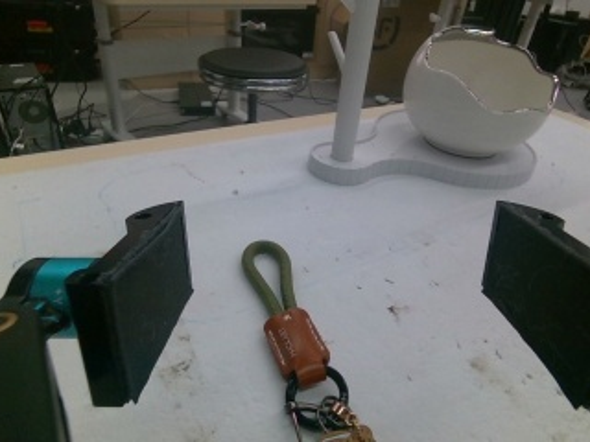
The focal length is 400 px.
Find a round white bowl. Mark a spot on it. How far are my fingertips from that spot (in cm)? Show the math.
Where the fingertips would meet: at (336, 247), depth ≈ 11.4 cm
Round white bowl: at (458, 96), depth ≈ 33.6 cm
Ahead = object depth − fingertip depth = 33.6 − 11.4 = 22.2 cm
Right of the fingertips ≈ 12.1 cm
Down from the fingertips ≈ -11.2 cm
Straight-line distance = √(ahead² + right² + down²) = √(22.2² + 12.1² + (-11.2)²) = 27.7 cm
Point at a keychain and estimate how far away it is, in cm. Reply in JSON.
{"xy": [301, 354], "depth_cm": 18.3}
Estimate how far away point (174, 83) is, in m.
2.306
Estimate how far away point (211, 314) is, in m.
0.213
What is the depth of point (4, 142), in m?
1.265
